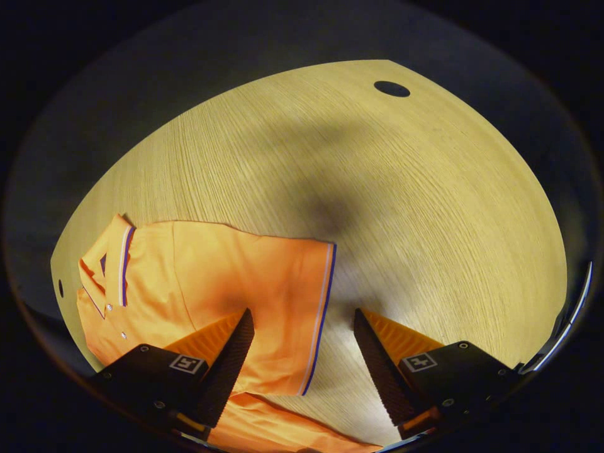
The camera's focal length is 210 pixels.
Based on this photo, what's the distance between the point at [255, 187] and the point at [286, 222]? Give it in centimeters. 4.5 centimetres
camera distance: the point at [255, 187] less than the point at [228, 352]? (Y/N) N
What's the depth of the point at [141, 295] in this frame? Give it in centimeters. 14.3 centimetres
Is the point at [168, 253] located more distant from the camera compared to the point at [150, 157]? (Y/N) N
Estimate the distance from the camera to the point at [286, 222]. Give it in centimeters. 15.1 centimetres
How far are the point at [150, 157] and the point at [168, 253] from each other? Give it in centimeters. 17.0 centimetres
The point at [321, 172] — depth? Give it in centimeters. 15.9 centimetres
